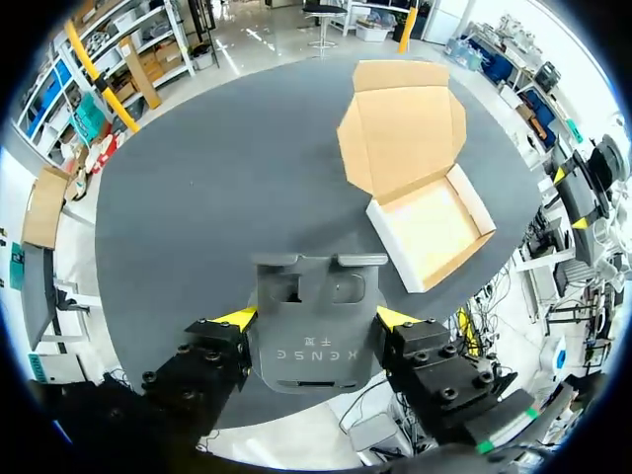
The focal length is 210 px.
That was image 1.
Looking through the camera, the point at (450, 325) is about 34 inches away.
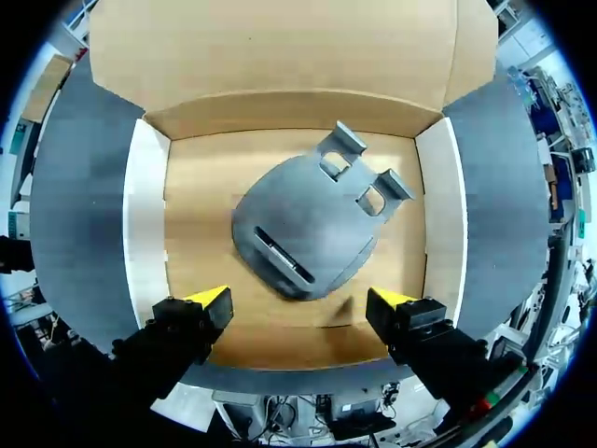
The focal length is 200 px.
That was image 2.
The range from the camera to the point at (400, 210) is 5 inches.
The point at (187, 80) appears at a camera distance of 3 inches.
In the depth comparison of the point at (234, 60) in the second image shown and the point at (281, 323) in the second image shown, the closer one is the point at (234, 60) in the second image shown.
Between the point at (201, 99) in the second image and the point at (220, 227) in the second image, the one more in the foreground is the point at (201, 99) in the second image.
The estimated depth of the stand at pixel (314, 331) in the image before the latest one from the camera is 4 inches.
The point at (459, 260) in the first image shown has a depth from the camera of 10 inches.
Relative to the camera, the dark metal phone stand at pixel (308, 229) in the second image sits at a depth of 4 inches.
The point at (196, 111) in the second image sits 4 inches from the camera.
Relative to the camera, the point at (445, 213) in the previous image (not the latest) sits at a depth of 12 inches.
